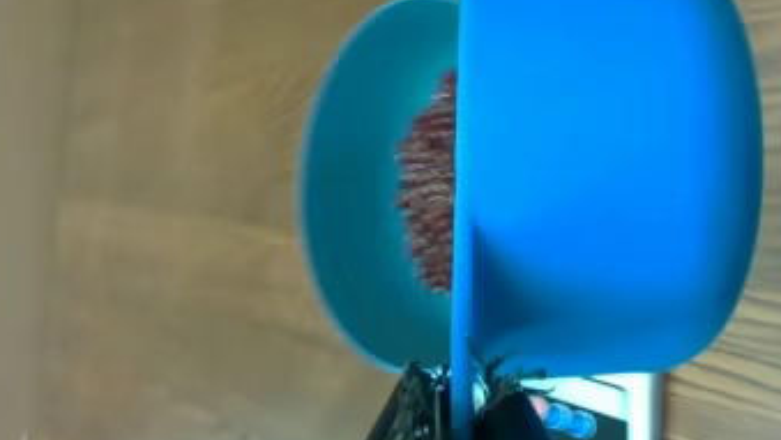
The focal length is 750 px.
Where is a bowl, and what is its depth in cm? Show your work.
Pixel: (397, 54)
Endpoints: (370, 357), (380, 7)
Size in the image = √((380 - 370)² + (357 - 7)²) = 350 px
True size ≈ 16.4 cm
Depth = focal length × true size / size in the image = 750 × 16.4 / 350 = 35.1 cm
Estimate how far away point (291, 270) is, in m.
0.568
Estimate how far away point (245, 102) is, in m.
0.644
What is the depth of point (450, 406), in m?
0.081
